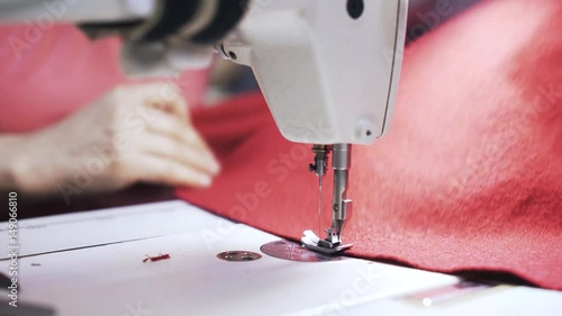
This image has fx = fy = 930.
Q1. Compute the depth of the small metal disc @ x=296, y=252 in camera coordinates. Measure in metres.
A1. 0.497 metres

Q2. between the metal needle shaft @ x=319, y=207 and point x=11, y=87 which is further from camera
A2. point x=11, y=87

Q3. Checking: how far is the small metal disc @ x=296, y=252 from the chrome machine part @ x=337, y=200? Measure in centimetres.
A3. 4.1 centimetres

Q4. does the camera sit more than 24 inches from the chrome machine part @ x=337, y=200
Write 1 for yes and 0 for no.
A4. 0

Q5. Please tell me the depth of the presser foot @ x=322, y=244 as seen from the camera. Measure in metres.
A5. 0.496 metres

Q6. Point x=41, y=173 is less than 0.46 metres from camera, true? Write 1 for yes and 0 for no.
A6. 0

